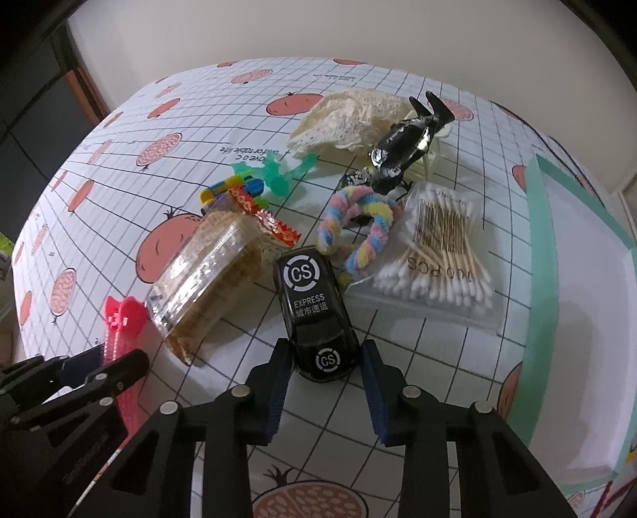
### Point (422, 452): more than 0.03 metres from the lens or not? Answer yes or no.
yes

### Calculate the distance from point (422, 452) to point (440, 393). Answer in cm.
8.4

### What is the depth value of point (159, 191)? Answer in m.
0.194

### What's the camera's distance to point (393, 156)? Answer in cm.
12.8

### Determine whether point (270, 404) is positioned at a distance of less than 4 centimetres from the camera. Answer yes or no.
no

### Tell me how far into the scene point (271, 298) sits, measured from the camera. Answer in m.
0.146

